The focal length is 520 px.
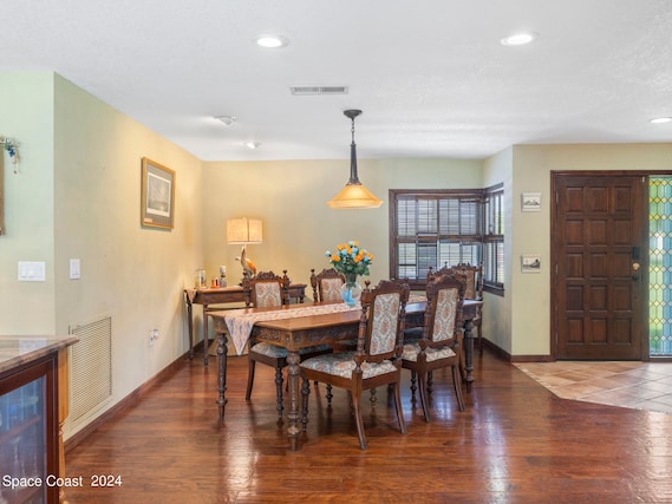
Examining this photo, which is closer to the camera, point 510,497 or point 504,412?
point 510,497

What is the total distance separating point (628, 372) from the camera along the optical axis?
17.0 feet

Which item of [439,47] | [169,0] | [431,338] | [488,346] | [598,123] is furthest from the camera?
[488,346]

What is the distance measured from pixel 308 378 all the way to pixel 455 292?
1284 mm

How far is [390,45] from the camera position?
2.83 metres

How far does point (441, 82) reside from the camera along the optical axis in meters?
3.46

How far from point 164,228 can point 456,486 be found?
11.9 ft

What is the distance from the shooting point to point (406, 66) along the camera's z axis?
3165 mm

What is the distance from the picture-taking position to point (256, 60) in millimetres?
3040

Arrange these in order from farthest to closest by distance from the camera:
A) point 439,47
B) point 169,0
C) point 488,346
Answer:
1. point 488,346
2. point 439,47
3. point 169,0

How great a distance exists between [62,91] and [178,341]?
3073 mm

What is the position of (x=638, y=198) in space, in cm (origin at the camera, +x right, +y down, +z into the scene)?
(322, -57, 559)

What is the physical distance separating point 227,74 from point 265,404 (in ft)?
8.31

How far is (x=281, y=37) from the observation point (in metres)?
2.69

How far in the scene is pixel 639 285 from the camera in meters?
5.58

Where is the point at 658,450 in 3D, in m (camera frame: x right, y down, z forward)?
(2.01, 1.23, 3.27)

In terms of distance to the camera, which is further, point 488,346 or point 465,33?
point 488,346

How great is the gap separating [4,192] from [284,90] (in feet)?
6.15

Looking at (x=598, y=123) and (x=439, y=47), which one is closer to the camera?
(x=439, y=47)

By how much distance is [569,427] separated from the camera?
12.0 feet

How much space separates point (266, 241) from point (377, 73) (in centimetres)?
373

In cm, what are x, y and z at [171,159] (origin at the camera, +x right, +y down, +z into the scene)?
(-171, -96, 543)

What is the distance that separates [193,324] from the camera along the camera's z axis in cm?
604
